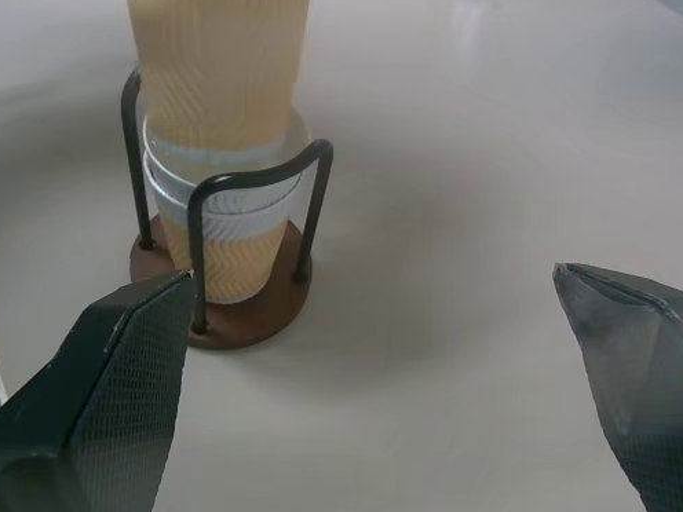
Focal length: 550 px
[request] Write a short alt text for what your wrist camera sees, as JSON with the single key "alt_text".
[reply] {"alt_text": "Stacked tan paper cups in a dark metal holder with a brown round base, on a pale surface between two dark gripper fingers."}
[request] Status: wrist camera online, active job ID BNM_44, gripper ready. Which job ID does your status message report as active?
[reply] The active job ID is BNM_44.
[request] is the surface at [221, 18] closer than 0.11 m to the camera
True or false?
[reply] False
[request] Tell me the distance from the viewpoint to the holder @ [244, 306].
[reply] Approx. 0.289 m
[request] how far away is the surface at [317, 310] from the camera in this shot
[reply] Approx. 0.304 m
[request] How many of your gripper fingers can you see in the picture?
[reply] Two gripper fingers are visible.
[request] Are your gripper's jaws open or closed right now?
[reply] Open
